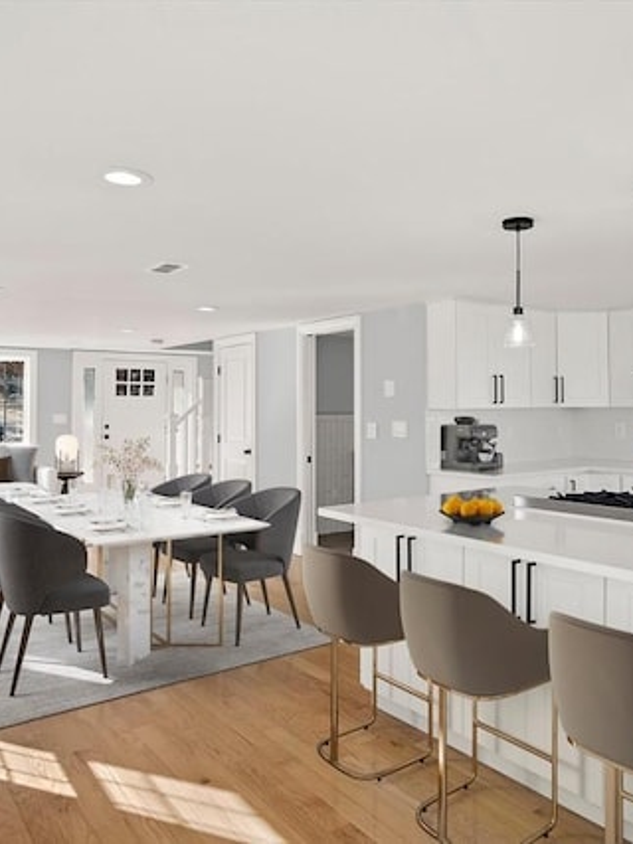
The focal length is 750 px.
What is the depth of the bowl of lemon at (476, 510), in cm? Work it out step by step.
Edges: (439, 509), (505, 509)
Physical size ≈ 26.0 cm
Size in pixels = 505 - 439 = 66 px
Distance = focal length × physical size / size in pixels = 750 × 26.0 / 66 = 295.5 cm
